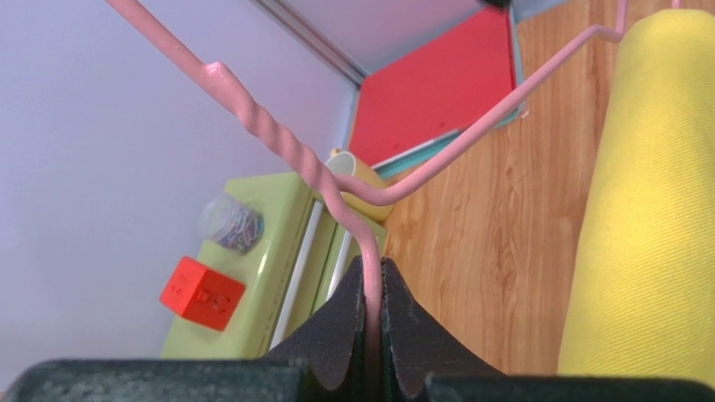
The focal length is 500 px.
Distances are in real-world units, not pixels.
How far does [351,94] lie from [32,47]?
550 millimetres

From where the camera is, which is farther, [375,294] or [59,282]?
[59,282]

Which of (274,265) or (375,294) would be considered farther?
(274,265)

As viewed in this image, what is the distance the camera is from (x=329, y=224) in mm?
679

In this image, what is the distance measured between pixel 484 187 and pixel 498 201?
1.25 inches

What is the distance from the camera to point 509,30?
73.9cm

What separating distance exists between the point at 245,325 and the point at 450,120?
0.405 m

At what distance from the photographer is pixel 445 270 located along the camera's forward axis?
63.6 centimetres

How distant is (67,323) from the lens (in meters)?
0.582

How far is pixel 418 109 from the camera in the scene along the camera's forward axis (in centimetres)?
80.5

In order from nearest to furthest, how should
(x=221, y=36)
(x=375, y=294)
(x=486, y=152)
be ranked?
(x=375, y=294) < (x=486, y=152) < (x=221, y=36)

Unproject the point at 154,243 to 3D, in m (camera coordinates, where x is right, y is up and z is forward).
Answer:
(-0.268, -0.056, 0.670)

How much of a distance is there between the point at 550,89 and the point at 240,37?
506 mm

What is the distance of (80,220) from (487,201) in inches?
19.78

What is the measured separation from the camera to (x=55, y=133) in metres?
0.614

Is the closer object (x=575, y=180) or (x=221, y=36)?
(x=575, y=180)

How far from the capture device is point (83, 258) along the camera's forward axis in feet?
1.992

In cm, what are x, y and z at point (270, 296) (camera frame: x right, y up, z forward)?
(-10.1, -11.2, 58.9)

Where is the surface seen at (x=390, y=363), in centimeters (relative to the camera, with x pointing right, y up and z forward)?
(0.5, -2.5, 7.7)

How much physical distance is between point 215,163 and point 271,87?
7.44 inches

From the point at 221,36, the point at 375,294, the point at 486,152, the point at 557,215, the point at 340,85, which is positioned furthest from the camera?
the point at 340,85

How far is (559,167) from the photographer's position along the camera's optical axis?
0.585 meters

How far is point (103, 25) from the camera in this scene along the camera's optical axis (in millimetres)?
686
